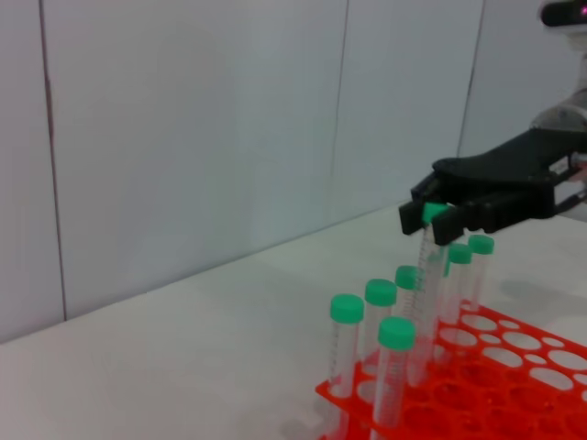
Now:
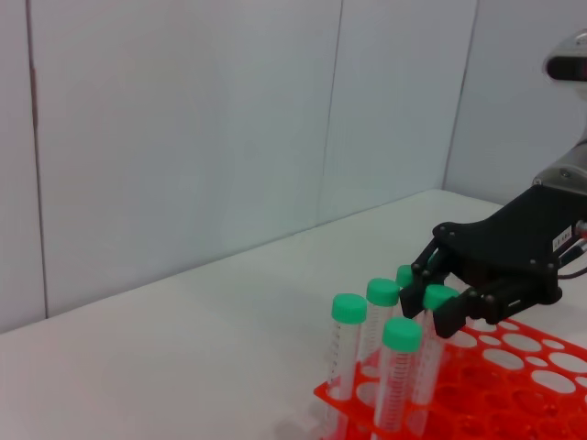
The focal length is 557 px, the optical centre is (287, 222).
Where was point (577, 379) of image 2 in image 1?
[575, 376]
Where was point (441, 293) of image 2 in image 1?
moved
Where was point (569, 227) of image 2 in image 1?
moved
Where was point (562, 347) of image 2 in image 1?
[562, 345]
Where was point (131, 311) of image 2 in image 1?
[145, 312]
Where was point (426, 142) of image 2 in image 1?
[437, 142]
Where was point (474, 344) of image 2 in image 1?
[474, 342]
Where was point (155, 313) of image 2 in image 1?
[167, 314]
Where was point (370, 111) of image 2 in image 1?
[379, 113]
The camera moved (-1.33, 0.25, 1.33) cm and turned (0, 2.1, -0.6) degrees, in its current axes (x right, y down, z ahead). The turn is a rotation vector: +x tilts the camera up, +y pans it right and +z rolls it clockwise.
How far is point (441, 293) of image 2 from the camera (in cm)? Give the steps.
Same point in image 1: it moved, so can't triangulate
Depth ≈ 34.2 cm
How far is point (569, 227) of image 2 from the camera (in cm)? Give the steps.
Same point in image 1: it moved, so can't triangulate
Depth ≈ 36.2 cm
